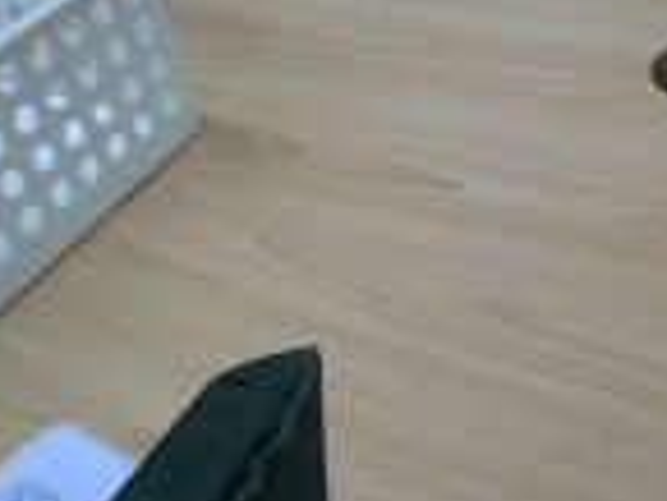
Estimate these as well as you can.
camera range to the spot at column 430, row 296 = 32.7 cm.
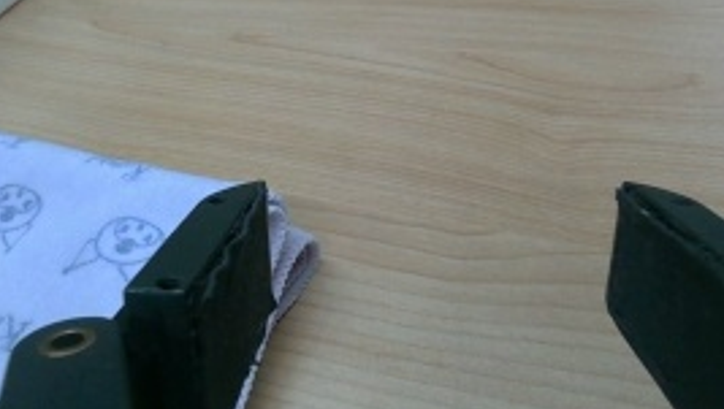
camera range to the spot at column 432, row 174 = 21.8 cm.
